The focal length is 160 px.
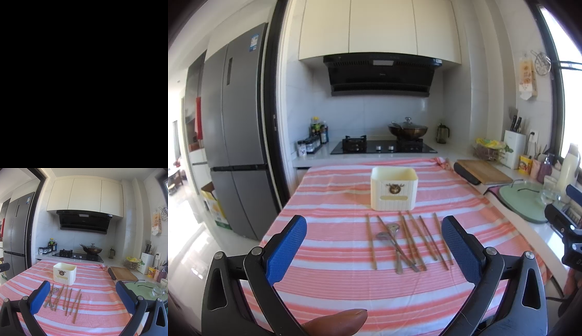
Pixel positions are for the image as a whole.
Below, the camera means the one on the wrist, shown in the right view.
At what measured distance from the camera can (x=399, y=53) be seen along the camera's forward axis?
90.4 centimetres

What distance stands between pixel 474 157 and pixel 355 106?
1.094 meters

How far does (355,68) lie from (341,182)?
3.034ft

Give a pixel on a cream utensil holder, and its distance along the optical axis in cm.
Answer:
(394, 188), 52.1 cm

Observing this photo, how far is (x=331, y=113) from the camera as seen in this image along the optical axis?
1393mm

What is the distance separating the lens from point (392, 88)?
49.11 inches

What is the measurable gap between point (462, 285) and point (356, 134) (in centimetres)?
142.1

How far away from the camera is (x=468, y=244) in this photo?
0.070 m

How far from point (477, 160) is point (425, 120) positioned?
73.9 cm

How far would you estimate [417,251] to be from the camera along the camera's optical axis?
1.242ft

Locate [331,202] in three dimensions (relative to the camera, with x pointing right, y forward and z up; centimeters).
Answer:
(-16.6, 60.9, -12.2)

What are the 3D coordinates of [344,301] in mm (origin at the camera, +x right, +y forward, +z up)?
(-59, 244, -270)

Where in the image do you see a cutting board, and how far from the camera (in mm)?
(483, 170), 706 mm

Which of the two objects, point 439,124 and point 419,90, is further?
point 439,124

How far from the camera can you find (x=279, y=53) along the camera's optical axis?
2.059ft

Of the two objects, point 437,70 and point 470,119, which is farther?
point 437,70

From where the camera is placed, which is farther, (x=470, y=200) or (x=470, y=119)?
(x=470, y=119)

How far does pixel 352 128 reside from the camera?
1459 millimetres

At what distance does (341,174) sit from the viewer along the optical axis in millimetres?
861
